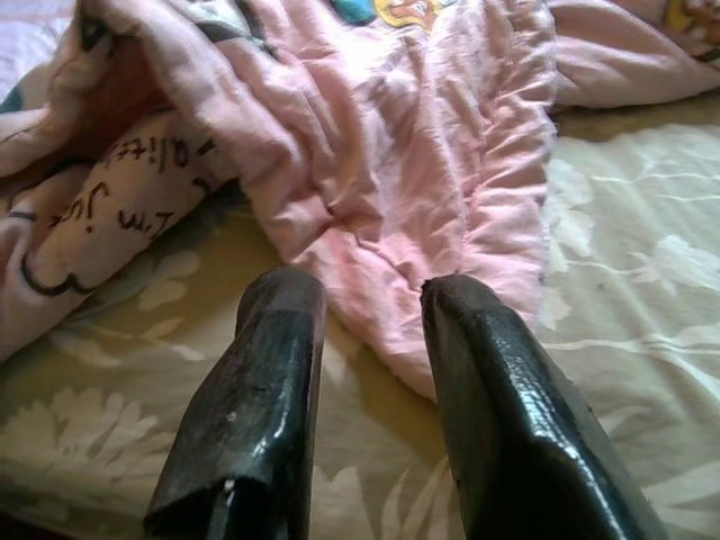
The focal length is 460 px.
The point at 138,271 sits 26.2 centimeters from the camera.
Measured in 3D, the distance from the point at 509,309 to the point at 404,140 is 22.4 centimeters.
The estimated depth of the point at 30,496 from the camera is 24.4 centimeters.
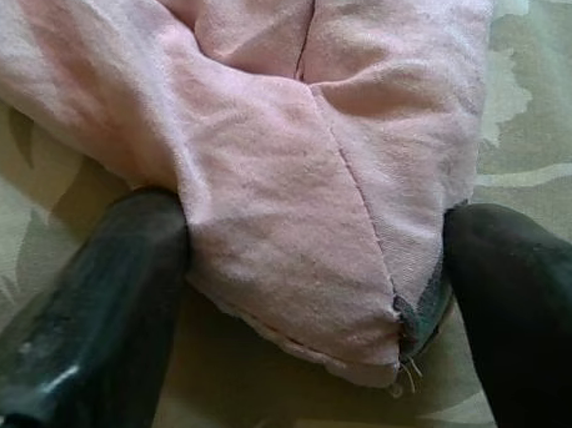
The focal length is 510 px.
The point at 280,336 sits 9.2 centimeters from the camera.
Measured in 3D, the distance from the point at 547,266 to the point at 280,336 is 4.6 centimeters.
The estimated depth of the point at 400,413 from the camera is 10.4 centimeters.
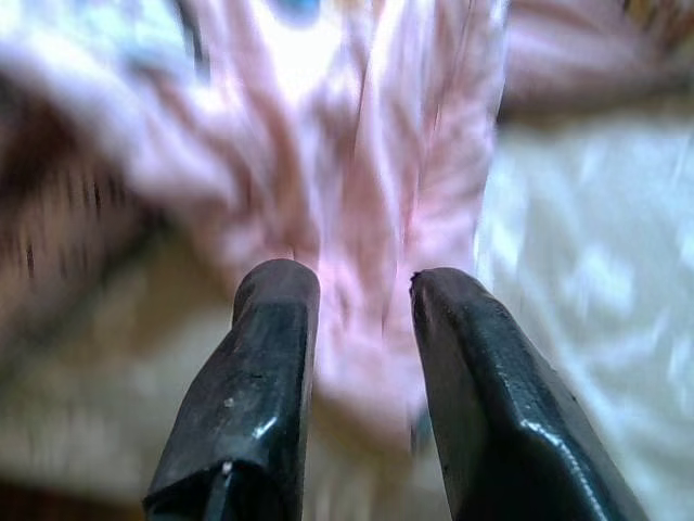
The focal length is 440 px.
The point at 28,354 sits 25.5 centimeters from the camera.
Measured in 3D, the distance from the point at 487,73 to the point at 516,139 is 7.0 centimeters.
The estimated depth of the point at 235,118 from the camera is 23.9 centimeters.
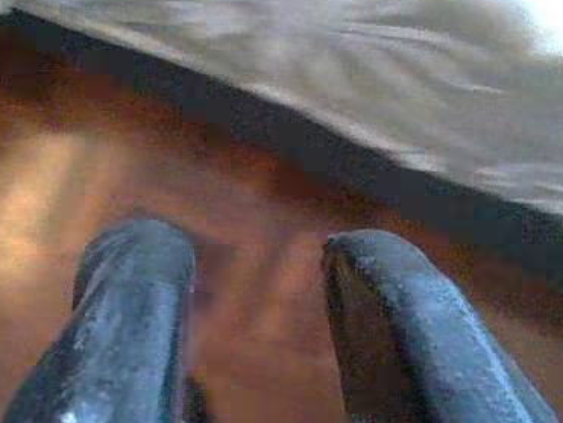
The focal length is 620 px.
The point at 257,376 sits 67.8 centimeters from the camera.
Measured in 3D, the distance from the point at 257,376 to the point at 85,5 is 45.0 centimeters.
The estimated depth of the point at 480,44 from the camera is 31.3 centimeters.
